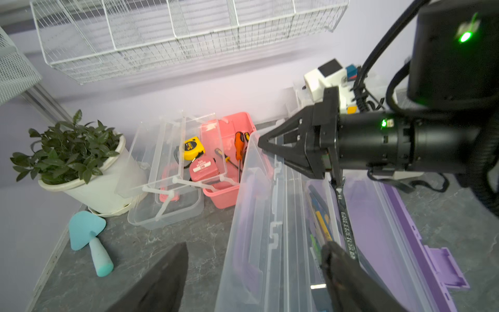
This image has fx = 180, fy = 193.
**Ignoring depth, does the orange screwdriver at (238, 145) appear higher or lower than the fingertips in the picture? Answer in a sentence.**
The orange screwdriver at (238, 145) is higher in the picture.

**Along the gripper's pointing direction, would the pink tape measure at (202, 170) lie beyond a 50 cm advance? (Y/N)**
N

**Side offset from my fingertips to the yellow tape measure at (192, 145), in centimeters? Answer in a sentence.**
The off-center distance of the yellow tape measure at (192, 145) from the gripper centerline is 14.6 cm to the left.

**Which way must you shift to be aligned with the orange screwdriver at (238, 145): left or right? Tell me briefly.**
The orange screwdriver at (238, 145) lies to the gripper's left.

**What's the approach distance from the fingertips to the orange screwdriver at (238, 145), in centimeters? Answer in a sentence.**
Looking down the gripper's axis, the fingertips are behind the orange screwdriver at (238, 145) by 41.8 cm.

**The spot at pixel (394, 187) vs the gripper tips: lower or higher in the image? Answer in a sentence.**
In the image, the spot at pixel (394, 187) appears higher than the gripper tips.

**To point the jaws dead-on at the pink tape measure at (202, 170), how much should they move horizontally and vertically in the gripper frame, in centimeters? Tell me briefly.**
Shift 10.6 cm to the left and 11.4 cm down.

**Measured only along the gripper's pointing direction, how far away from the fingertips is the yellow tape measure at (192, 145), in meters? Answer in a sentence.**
Looking down the gripper's axis, the fingertips are behind the yellow tape measure at (192, 145) by 0.335 m.

